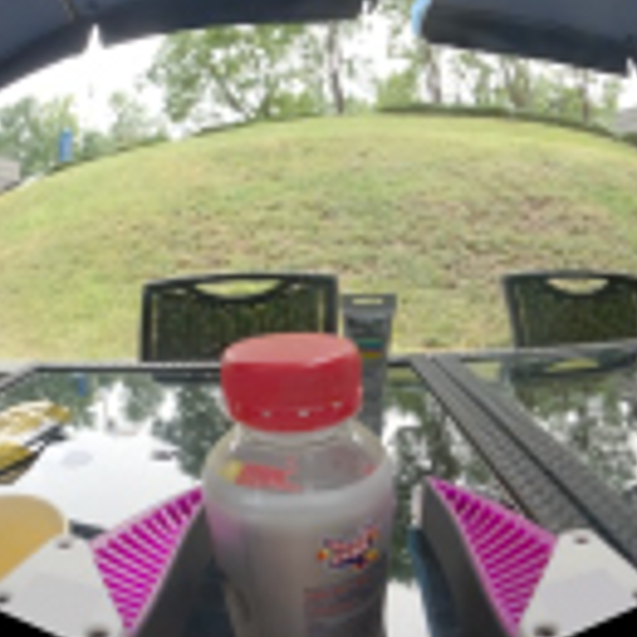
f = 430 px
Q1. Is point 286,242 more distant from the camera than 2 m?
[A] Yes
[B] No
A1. A

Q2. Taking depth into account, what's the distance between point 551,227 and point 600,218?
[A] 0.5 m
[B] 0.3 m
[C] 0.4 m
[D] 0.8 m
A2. D

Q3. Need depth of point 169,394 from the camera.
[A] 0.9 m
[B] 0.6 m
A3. B

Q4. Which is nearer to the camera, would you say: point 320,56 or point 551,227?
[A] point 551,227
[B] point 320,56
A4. A

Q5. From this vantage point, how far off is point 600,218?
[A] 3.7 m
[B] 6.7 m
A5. A

